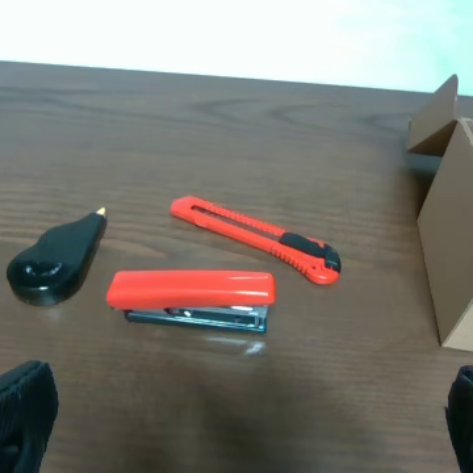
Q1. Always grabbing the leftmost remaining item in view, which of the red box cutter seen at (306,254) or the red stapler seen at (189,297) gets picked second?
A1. The red box cutter

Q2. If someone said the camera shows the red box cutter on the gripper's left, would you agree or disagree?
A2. Disagree

